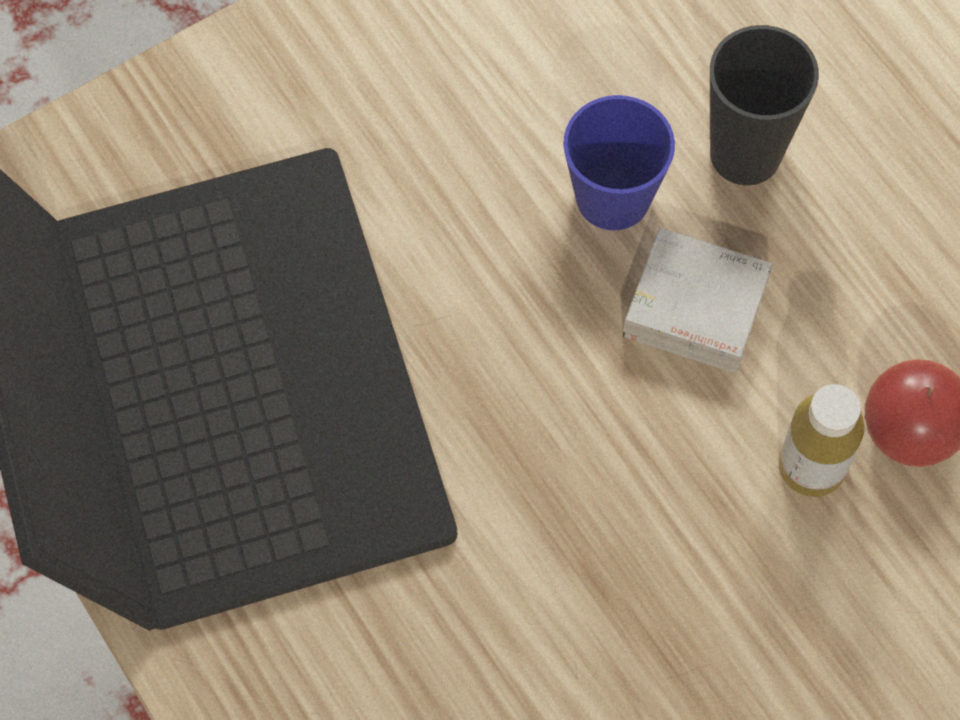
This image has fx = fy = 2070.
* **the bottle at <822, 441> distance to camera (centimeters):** 129
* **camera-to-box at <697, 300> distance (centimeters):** 139
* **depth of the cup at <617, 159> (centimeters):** 145
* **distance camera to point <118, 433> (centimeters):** 137
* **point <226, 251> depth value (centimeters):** 142
